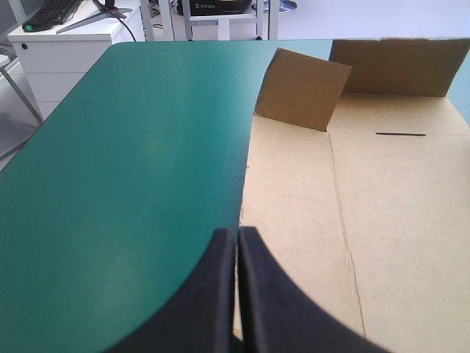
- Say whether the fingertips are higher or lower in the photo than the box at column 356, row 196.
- Lower.
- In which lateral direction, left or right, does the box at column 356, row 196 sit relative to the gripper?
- Right.
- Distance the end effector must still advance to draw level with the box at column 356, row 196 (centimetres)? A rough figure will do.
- About 24 cm.
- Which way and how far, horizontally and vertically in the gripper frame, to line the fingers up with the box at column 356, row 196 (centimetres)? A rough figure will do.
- Right: 13 cm / down: 10 cm.
